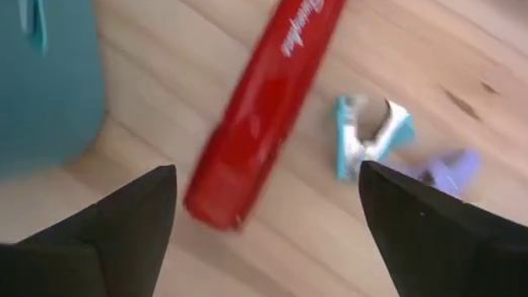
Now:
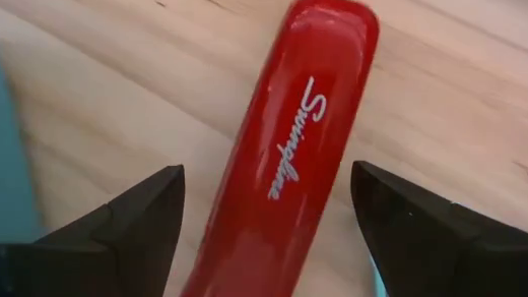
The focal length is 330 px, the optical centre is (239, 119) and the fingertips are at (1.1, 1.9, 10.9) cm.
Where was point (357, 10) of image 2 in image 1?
out of view
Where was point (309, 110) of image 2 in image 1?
[314, 5]
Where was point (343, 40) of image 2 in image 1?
out of view
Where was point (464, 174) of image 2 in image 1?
[405, 89]
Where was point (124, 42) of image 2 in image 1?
out of view
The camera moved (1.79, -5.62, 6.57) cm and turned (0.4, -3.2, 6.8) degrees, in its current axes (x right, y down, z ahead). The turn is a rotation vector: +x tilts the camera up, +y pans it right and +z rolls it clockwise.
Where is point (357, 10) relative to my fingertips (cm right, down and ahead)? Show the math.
Same point in image 1: out of view, so can't triangulate
Depth by eye: about 9.6 cm
Right of the camera = (x - centre x) * depth / focal length = (357 - 239) * 9.6 / 330 = 3.4 cm
Down from the camera = (y - centre y) * depth / focal length = (10 - 119) * 9.6 / 330 = -3.2 cm
From the fingertips = (right, down, depth) - fingertips = (3.4, -3.2, 9.6) - (1.1, 1.9, 10.9) = (2.3, -5.1, -1.3) cm
Between the fingers? no
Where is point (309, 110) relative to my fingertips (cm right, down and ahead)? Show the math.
Same point in image 1: (314, 5)
Lens distortion: small
With the camera's turn undone = (314, 5) rotated by (-0.4, 3.2, -6.8) degrees = (319, -3)
Parallax in y = -3 - 110 = -113 px
Pixels from centre = -3 - 119 = -122 px
Depth = (focal length * move down - pixels from centre * move ahead) / parallax = (330 * (-5.62) - (-122) * 6.57) / (-113) = (-1854.6 - (-801.54)) / (-113) = -1053.06 / (-113) = 9.3 cm
Right of the camera = (x - centre x) * depth / focal length = (309 - 239) * 9.3 / 330 = 2.0 cm
Down from the camera = (y - centre y) * depth / focal length = (110 - 119) * 9.3 / 330 = -0.3 cm
From the fingertips = (right, down, depth) - fingertips = (2.0, -0.3, 9.3) - (1.1, 1.9, 10.9) = (0.9, -2.2, -1.6) cm
Between the fingers? no
